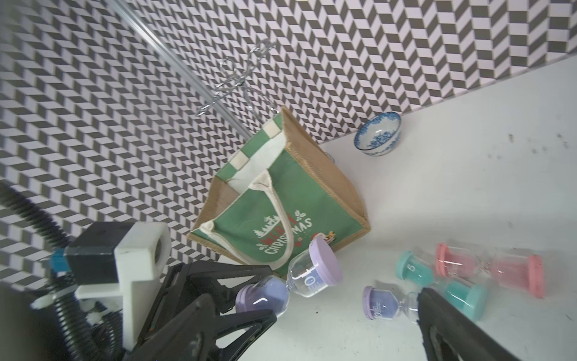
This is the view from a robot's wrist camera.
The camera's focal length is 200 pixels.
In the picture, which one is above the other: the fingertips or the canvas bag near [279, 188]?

The canvas bag near [279, 188].

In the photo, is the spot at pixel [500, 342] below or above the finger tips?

Below.

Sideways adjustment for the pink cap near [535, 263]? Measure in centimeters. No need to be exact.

Right by 25 cm.

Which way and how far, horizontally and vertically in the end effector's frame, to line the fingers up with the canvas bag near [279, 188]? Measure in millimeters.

Left by 40 mm, down by 57 mm.

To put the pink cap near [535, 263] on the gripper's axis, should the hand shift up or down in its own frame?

Down.

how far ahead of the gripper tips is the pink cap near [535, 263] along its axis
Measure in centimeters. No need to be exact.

10 cm.

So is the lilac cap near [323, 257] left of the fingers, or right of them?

Right.

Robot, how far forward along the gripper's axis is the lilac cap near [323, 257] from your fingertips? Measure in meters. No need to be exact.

0.08 m.

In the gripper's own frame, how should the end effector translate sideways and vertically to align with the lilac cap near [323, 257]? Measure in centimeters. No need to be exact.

Right by 2 cm, down by 5 cm.

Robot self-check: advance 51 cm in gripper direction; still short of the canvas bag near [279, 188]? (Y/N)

N.

